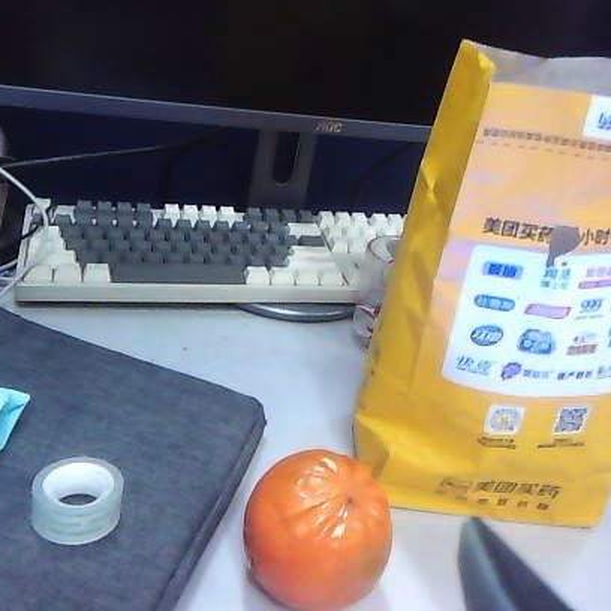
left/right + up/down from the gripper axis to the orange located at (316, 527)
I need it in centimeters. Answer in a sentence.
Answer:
To line the gripper up with the orange located at (316, 527) in its own frame, it should move 3 cm to the right and 19 cm down.
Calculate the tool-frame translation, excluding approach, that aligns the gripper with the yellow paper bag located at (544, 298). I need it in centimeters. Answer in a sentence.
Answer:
The sideways and vertical offset from the gripper's axis to the yellow paper bag located at (544, 298) is 15 cm to the right and 11 cm down.
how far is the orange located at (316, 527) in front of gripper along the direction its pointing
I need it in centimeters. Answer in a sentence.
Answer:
The approach depth from the fingertips to the orange located at (316, 527) is about 16 cm.
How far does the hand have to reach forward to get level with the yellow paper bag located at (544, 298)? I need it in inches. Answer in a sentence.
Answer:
Moving straight along its axis, the tool tip reaches the level of the yellow paper bag located at (544, 298) after 9 in.
